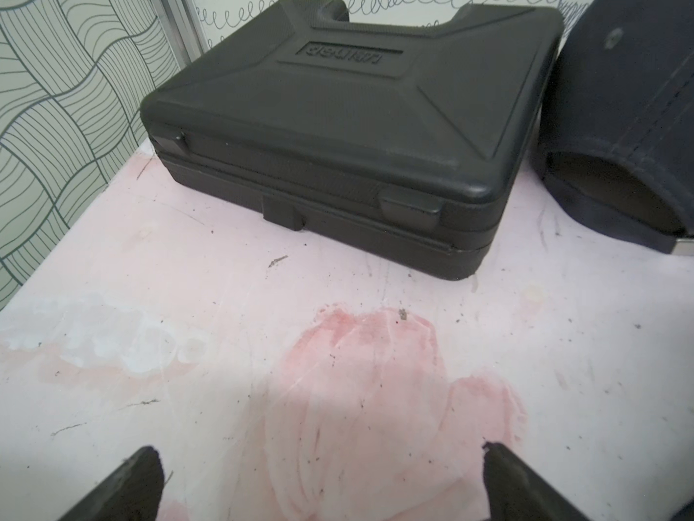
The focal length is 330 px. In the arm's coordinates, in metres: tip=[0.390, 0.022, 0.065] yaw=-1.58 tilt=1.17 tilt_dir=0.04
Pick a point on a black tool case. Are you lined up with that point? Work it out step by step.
Black tool case: pixel (332, 109)
Spot straight below the gripper: (337, 495)
Offset right in the image ≈ 0.010 m
Offset up in the image ≈ 0.157 m
Image right, in the arm's axes = (cos(yaw), sin(yaw)) = (cos(-1.58), sin(-1.58)) = (-0.009, -1.000)
Image up, in the arm's axes = (-sin(yaw), cos(yaw)) = (1.000, -0.009)
Move = offset right * image right + offset up * image up = 0.010 * (-0.009, -1.000) + 0.157 * (1.000, -0.009) = (0.157, -0.011) m
Goal = tip + move = (0.390, 0.022) + (0.157, -0.011) = (0.547, 0.011) m
Distance to move = sqrt(0.157^2 + (-0.011)^2) = 0.157 m
Lined up (within 0.02 m)? 0.157 >= 0.02, so no
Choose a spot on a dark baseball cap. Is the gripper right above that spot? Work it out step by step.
Dark baseball cap: pixel (682, 93)
Spot straight below the gripper: (337, 495)
Offset right in the image ≈ 0.156 m
Offset up in the image ≈ 0.119 m
Image right, in the arm's axes = (cos(yaw), sin(yaw)) = (cos(-1.58), sin(-1.58)) = (-0.009, -1.000)
Image up, in the arm's axes = (-sin(yaw), cos(yaw)) = (1.000, -0.009)
Move = offset right * image right + offset up * image up = 0.156 * (-0.009, -1.000) + 0.119 * (1.000, -0.009) = (0.118, -0.157) m
Goal = tip + move = (0.390, 0.022) + (0.118, -0.157) = (0.508, -0.135) m
Distance to move = sqrt(0.118^2 + (-0.157)^2) = 0.196 m
Lined up (within 0.02 m)? 0.196 >= 0.02, so no
